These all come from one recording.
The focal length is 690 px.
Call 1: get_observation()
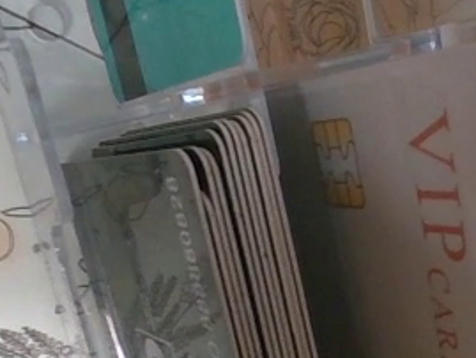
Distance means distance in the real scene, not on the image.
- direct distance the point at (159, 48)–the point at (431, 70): 69 mm
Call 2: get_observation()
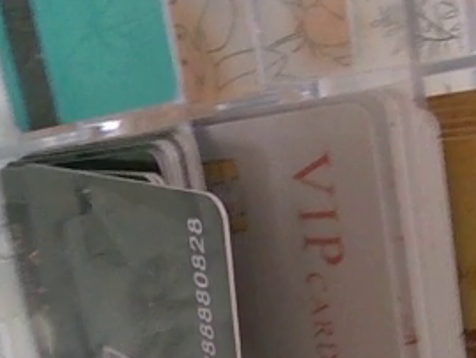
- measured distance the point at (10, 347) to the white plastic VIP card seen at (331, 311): 75 mm
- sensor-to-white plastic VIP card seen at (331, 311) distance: 96 mm
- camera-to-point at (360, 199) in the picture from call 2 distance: 89 mm
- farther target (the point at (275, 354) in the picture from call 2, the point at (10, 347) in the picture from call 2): the point at (10, 347) in the picture from call 2
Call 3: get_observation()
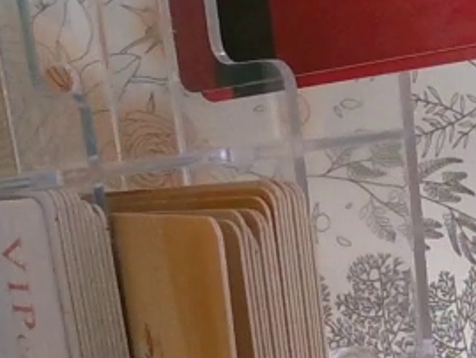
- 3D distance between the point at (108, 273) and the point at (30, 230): 13 mm
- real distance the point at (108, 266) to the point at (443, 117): 180 mm
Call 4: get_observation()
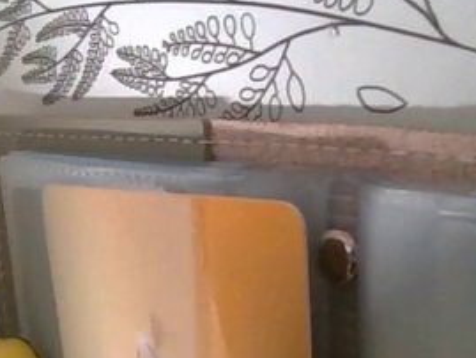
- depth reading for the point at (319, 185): 83 mm
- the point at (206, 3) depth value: 101 mm
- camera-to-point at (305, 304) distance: 80 mm
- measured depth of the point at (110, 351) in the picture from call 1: 133 mm
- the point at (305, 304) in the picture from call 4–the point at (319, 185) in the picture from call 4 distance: 14 mm
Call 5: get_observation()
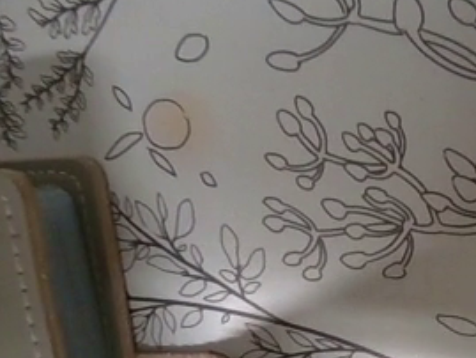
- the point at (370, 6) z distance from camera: 103 mm
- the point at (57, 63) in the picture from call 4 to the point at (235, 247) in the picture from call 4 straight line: 59 mm
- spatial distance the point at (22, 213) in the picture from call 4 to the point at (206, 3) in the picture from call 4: 53 mm
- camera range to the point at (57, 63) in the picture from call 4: 126 mm
